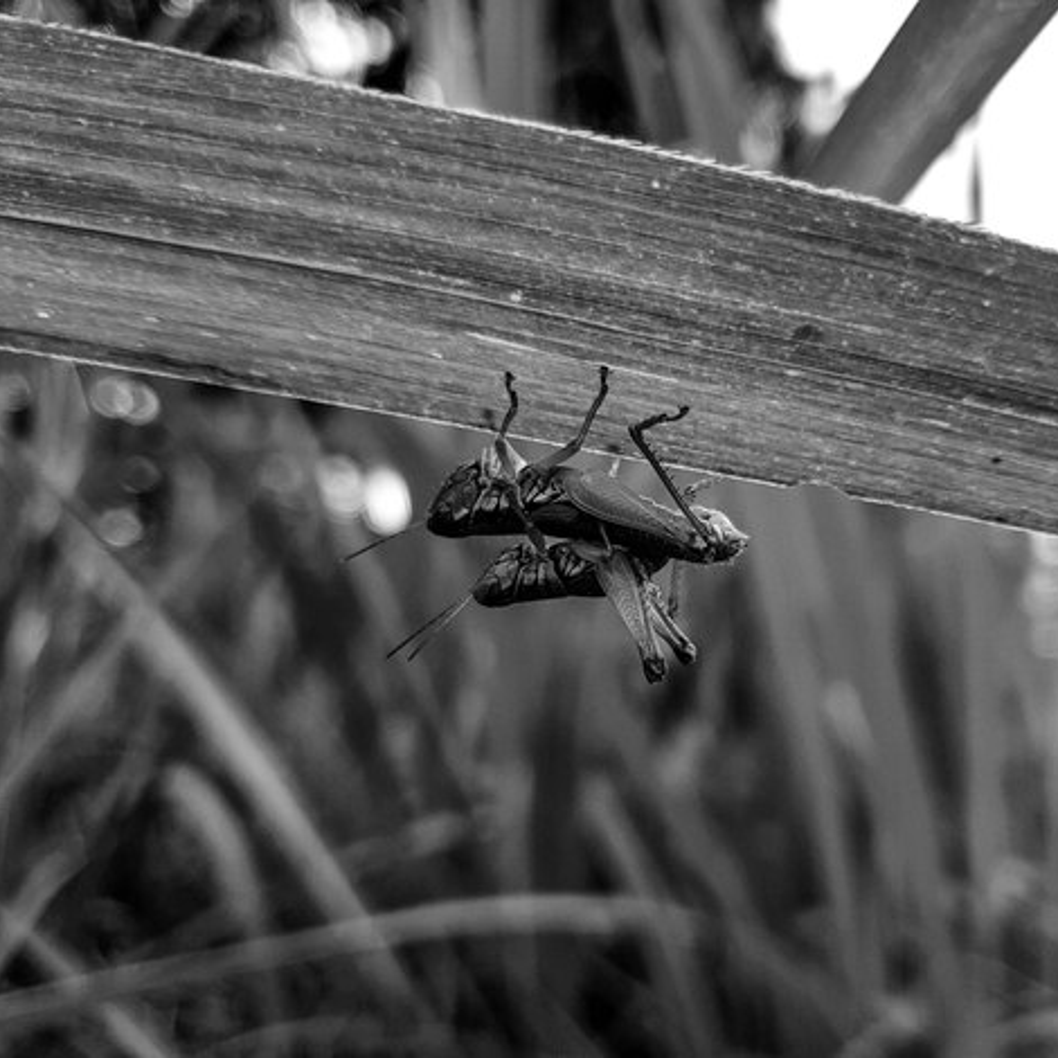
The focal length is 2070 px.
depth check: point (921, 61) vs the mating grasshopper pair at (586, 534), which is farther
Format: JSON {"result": "mating grasshopper pair at (586, 534)"}
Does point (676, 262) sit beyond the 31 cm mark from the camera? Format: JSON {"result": false}
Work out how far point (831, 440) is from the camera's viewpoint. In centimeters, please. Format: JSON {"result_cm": 15.9}
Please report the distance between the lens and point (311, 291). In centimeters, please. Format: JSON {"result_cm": 15.0}
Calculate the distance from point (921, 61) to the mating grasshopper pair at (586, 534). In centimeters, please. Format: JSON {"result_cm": 6.5}
